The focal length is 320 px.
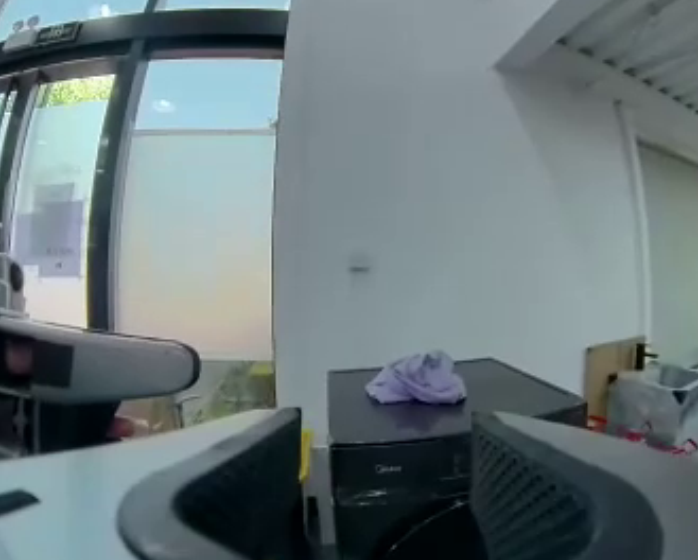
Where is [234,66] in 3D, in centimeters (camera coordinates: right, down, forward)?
(-69.2, -121.4, 160.0)

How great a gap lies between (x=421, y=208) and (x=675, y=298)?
2550mm

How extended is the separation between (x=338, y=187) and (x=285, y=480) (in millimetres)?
1360

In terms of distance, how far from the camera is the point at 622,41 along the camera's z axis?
4.228 ft

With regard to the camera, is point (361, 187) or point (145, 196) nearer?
point (361, 187)

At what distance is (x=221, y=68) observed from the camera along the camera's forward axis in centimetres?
158.9

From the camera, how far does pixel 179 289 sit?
1.53m

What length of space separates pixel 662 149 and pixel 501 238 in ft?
7.44

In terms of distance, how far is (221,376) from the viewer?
1560mm

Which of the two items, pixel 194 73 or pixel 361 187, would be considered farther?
pixel 194 73

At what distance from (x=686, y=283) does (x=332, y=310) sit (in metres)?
3.14

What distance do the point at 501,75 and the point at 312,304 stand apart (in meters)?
1.65

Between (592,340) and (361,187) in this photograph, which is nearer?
(361,187)

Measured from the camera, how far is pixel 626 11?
3.420ft

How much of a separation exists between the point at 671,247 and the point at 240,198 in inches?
131.19

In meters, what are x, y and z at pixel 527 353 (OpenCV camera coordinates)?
(0.919, 0.395, 1.496)

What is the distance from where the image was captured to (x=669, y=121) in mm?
1775

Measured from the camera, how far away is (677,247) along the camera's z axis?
195.4 cm

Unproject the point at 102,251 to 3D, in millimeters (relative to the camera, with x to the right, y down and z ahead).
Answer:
(-1270, -129, 1459)

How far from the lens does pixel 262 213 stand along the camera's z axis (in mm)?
1597

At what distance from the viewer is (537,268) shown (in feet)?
4.99
